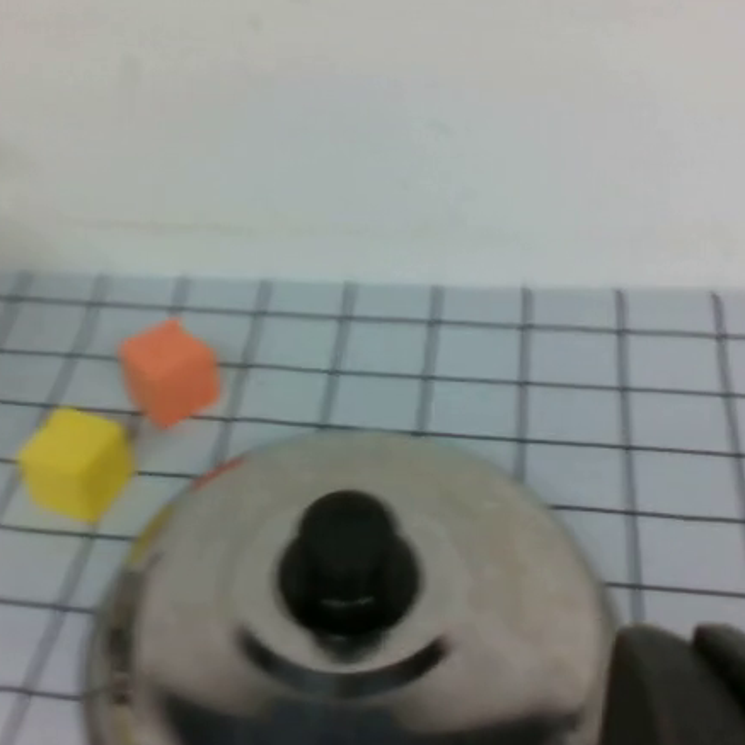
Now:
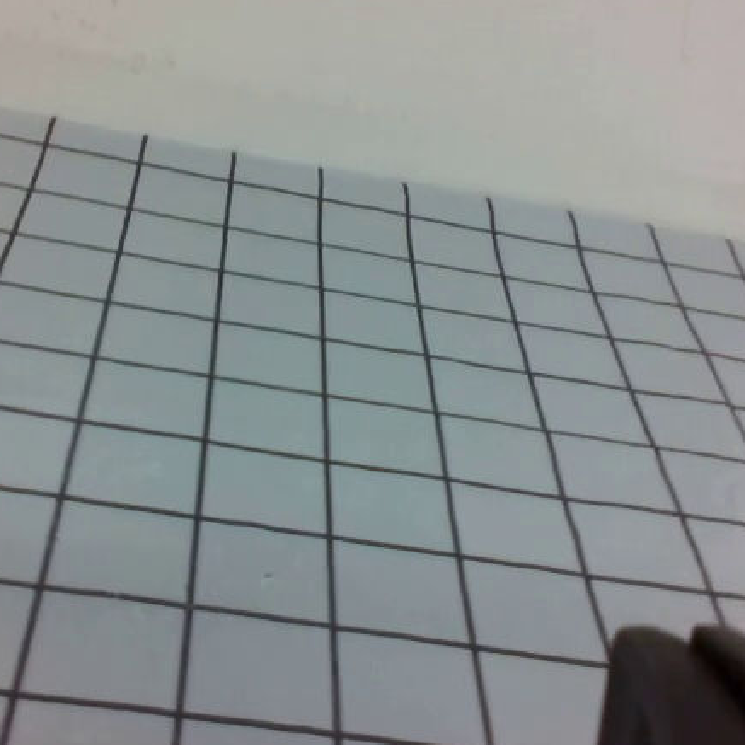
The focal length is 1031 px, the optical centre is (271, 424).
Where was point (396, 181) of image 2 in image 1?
[706, 292]
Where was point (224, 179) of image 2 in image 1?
[515, 325]
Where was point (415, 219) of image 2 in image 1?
[733, 339]
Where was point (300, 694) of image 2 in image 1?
out of view
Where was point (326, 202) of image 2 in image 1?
[631, 334]
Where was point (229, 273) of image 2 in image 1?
[532, 442]
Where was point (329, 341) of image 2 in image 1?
[644, 518]
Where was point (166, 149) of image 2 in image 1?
[457, 300]
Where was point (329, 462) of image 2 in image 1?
hidden
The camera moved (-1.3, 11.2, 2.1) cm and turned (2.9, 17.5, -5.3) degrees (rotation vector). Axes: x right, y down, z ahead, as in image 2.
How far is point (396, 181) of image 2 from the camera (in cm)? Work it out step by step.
Match in image 1: (706, 292)
Lens distortion: small
Without the rotation = (706, 292) rotated by (-2.9, -17.5, 5.3) degrees = (374, 377)
Shift in y = 377 - 181 = 196 px
Pixels from centre = 377 - 424 = -47 px
Depth = (focal length * move down - pixels from centre * move ahead) / shift = (1031 * 11.2 - (-47) * 2.1) / 196 = (11547.2 - (-98.7)) / 196 = 11645.9 / 196 = 59.4 cm
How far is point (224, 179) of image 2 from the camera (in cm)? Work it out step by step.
Match in image 1: (515, 325)
Lens distortion: small
Without the rotation = (515, 325) rotated by (-2.9, -17.5, 5.3) degrees = (201, 387)
Shift in y = 387 - 179 = 208 px
Pixels from centre = 387 - 424 = -37 px
Depth = (focal length * move down - pixels from centre * move ahead) / shift = (1031 * 11.2 - (-37) * 2.1) / 208 = (11547.2 - (-77.7)) / 208 = 11624.9 / 208 = 55.9 cm
